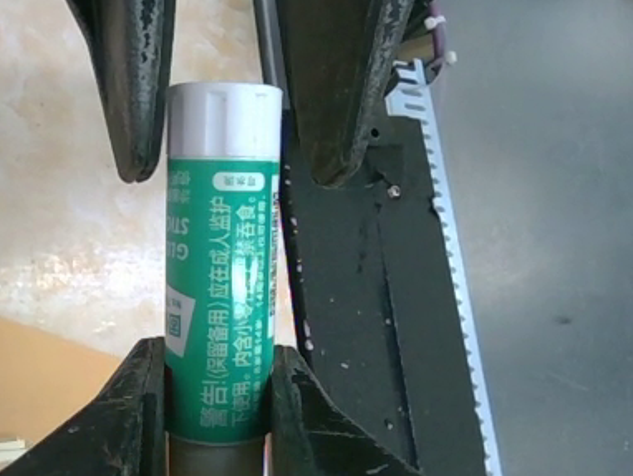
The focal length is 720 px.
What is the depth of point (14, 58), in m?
0.39
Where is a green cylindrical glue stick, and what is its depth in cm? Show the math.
Pixel: (222, 115)
Edge pixels: (165, 297), (273, 299)
Apparent span = √((273 − 165)² + (299 − 297)²) = 108 px
Actual span ≈ 1.8 cm
Depth = focal length × actual span ÷ apparent span = 720 × 1.8 ÷ 108 = 12.0 cm
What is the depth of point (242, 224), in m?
0.12
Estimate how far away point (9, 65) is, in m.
0.39
